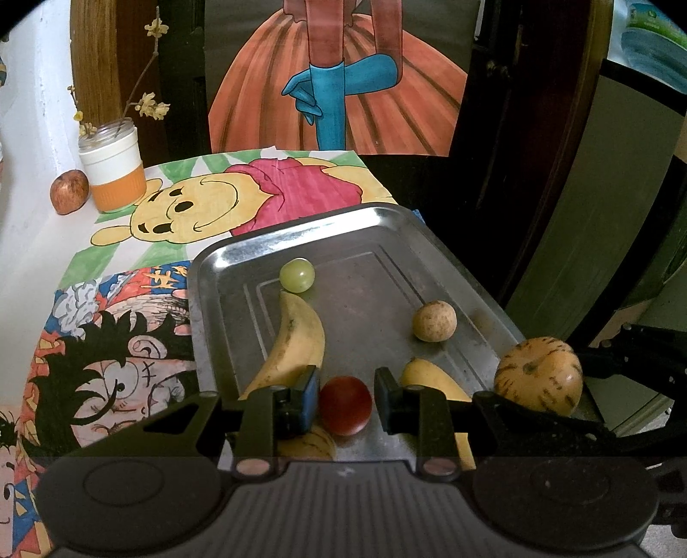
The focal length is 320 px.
If a text caption were centered exactly between the round brown fruit at <434, 321> and the green grape at <297, 275>, on which side of the caption would the round brown fruit at <434, 321> be: right or left?
right
A gripper sweeps horizontally across the image from the left edge to the right edge. Which does it pass first, the round brown fruit at <434, 321> or the banana at <296, 344>?
the banana
